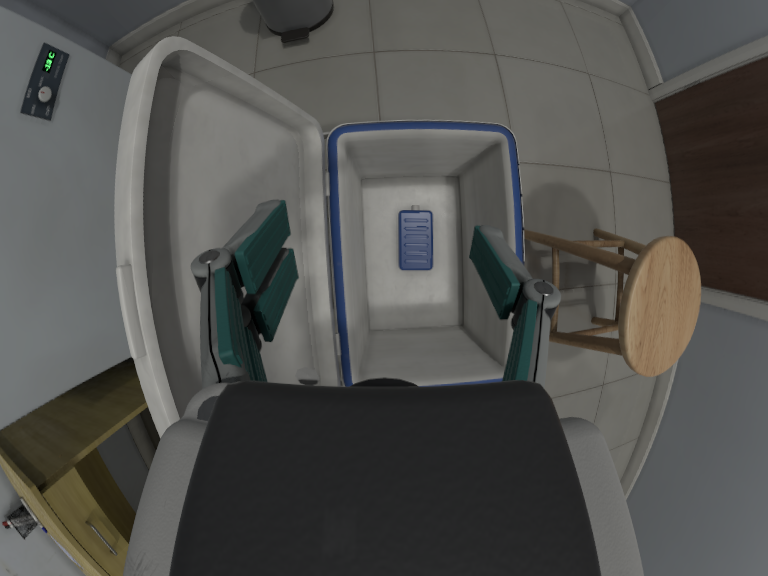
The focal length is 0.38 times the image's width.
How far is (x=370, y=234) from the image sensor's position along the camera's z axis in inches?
31.27

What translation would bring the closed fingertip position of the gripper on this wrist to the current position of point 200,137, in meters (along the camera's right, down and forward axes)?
(-0.196, -0.145, 0.113)

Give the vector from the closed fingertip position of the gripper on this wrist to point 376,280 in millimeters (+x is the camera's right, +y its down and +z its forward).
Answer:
(-20, -4, 682)

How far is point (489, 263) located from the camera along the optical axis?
0.386ft

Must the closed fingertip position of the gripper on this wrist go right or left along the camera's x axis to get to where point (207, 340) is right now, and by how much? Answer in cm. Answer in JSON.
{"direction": "left", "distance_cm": 4.0}

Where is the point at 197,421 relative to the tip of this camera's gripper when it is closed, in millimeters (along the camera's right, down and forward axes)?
(-32, 40, -91)

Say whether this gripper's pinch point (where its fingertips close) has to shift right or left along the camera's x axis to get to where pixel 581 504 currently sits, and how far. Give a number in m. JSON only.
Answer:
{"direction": "right", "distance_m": 0.015}

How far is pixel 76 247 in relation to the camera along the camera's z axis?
1.206ft

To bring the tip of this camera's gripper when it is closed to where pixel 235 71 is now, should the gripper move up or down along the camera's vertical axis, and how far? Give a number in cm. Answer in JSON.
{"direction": "up", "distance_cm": 21.9}

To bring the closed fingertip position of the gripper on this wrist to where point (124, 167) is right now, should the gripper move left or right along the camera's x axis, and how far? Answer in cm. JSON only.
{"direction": "left", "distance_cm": 19.9}

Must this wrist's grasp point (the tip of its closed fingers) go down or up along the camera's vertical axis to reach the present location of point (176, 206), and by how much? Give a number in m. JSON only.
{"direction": "up", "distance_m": 0.062}

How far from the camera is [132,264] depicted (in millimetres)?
158

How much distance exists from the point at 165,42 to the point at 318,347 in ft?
1.591

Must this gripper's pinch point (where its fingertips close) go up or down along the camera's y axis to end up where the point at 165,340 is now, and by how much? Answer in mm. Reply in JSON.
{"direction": "down", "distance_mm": 65}

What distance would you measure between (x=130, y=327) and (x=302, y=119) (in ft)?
1.219

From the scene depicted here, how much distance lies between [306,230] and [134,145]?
33.1 centimetres

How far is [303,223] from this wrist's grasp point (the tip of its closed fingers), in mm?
369

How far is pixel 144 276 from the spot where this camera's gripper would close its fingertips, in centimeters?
18.1

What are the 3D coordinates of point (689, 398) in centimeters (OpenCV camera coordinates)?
(126.0, 45.6, 68.0)

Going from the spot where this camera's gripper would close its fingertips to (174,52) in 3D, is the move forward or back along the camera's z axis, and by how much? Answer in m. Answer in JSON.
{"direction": "forward", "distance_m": 0.023}
